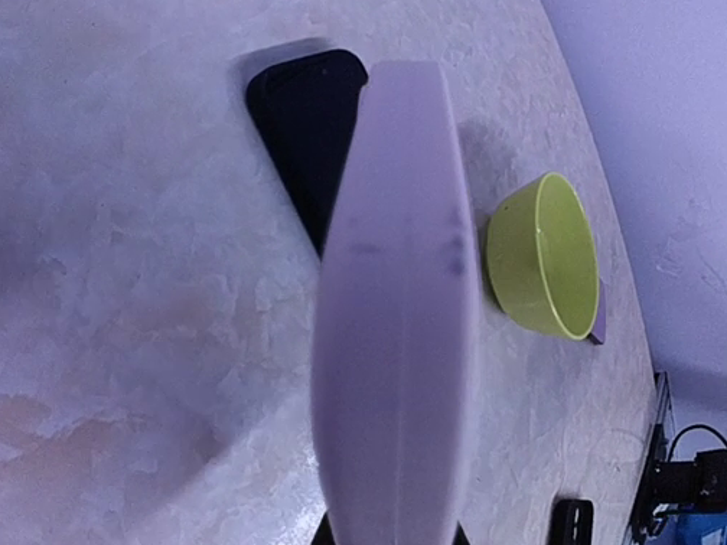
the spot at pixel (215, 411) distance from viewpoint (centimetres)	17.7
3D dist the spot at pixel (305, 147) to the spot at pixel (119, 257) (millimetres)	93
